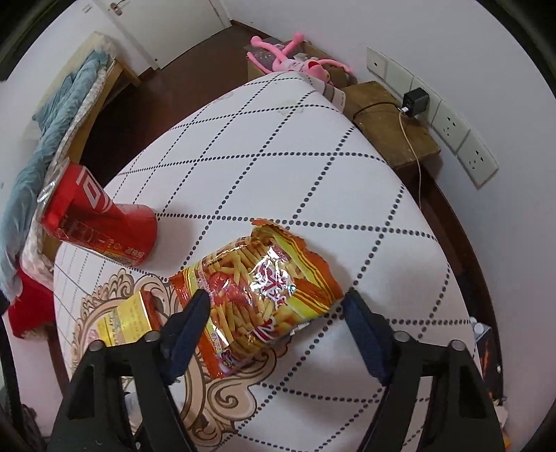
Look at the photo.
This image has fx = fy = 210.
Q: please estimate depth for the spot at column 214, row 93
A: 92.8 centimeters
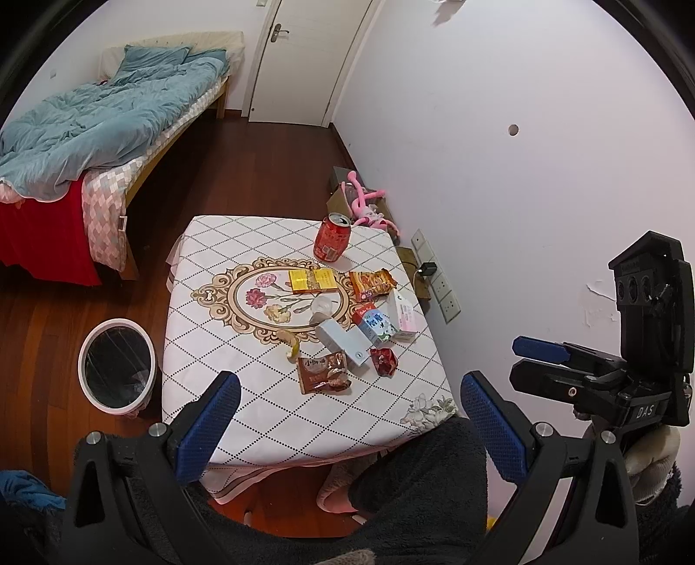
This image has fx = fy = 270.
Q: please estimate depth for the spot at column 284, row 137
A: 200.9 centimeters
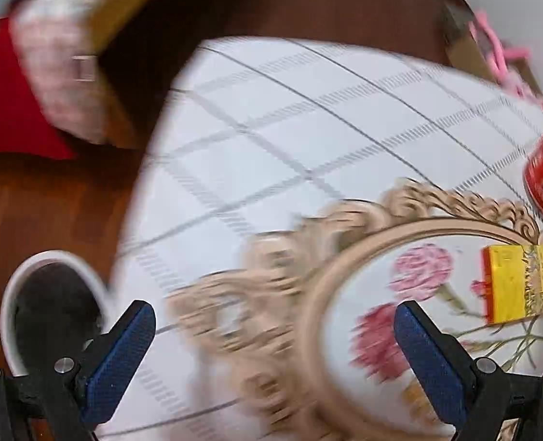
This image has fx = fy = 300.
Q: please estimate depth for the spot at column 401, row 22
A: 95.2 centimeters
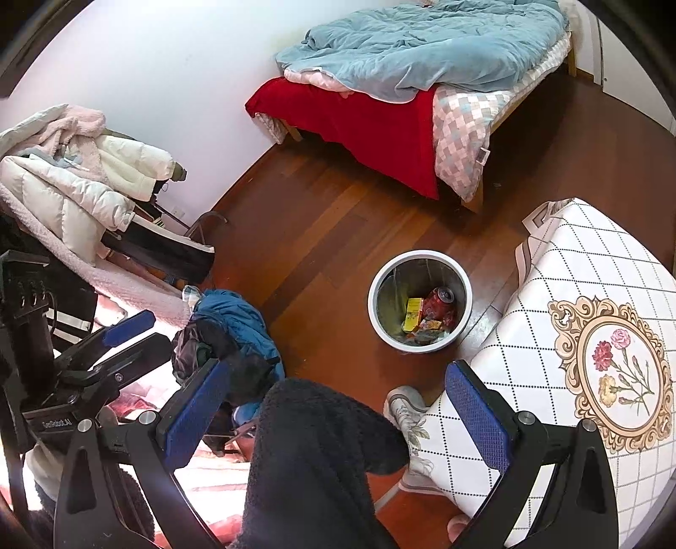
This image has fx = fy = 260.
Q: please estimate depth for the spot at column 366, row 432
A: 44.3 centimeters
